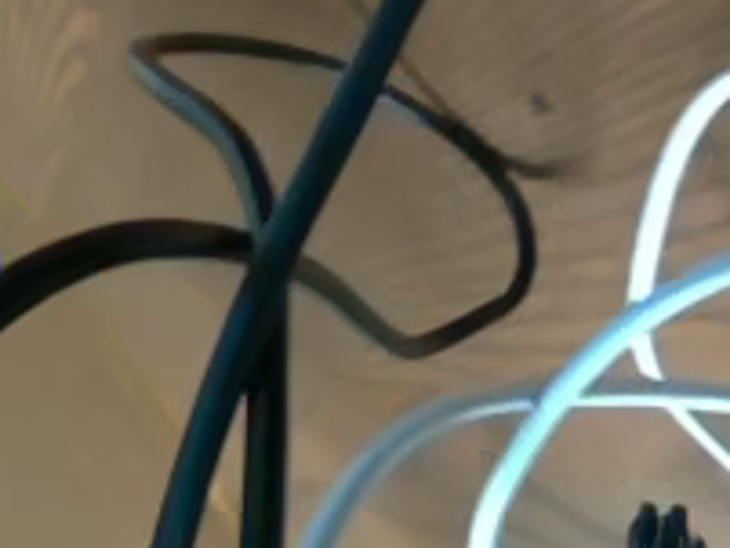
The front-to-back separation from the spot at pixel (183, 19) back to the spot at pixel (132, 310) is 41 cm.
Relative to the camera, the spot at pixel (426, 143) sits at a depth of 29 cm.
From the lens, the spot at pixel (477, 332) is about 32 cm away.
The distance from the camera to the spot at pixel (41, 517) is 93 cm.
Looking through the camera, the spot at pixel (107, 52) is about 47 cm away.
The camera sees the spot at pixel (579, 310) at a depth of 28 cm.
